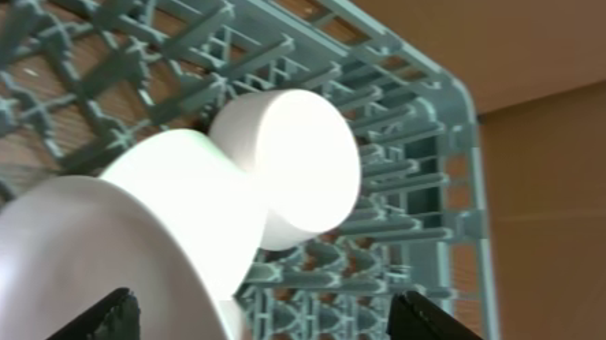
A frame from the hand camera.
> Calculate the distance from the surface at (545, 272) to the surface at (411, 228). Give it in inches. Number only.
12.7
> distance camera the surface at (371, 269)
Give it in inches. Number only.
16.4
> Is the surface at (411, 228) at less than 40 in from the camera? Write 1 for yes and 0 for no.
1
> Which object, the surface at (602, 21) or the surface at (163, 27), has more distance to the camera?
surface at (602, 21)
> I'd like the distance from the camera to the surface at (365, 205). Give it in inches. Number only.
17.0
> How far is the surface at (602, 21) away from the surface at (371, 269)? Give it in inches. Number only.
15.0
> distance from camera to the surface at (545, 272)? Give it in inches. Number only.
25.8
